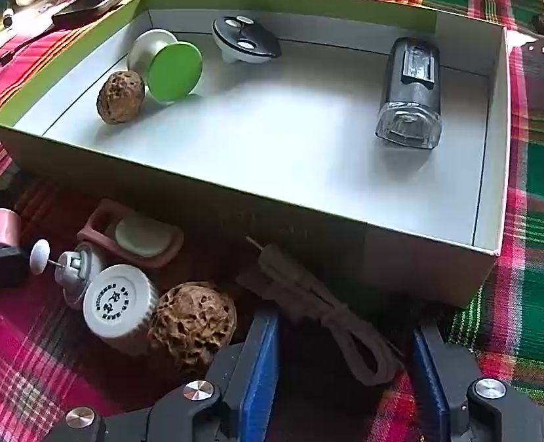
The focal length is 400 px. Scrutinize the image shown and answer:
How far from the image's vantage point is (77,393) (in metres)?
0.12

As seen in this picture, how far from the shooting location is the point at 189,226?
0.504 ft

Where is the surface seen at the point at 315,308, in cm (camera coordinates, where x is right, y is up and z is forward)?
(1.3, -2.7, 12.1)

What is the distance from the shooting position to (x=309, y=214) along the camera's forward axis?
11.4cm

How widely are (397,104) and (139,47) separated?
0.465 feet

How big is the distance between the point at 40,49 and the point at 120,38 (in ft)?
0.45

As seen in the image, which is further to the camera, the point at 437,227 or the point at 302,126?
the point at 302,126

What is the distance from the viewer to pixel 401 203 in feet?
0.50

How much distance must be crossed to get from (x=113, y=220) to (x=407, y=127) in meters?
0.12

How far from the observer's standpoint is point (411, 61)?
170 millimetres

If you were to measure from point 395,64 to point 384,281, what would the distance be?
0.11 m

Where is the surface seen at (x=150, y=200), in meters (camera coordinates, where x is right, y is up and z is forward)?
(-0.047, 0.008, 0.149)

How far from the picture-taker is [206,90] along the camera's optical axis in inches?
8.40

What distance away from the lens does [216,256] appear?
150 mm

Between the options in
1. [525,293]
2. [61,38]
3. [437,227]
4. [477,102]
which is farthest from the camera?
[61,38]

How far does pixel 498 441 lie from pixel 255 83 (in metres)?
0.20

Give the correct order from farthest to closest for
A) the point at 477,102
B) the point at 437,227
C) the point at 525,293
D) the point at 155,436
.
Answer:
the point at 477,102 > the point at 437,227 > the point at 525,293 > the point at 155,436

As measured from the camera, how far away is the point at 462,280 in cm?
10.9

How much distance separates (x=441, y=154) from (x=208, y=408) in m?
0.14

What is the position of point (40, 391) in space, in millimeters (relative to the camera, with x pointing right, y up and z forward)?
(-91, -64, 126)

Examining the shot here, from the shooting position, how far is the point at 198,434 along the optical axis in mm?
70

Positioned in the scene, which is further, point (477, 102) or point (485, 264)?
point (477, 102)
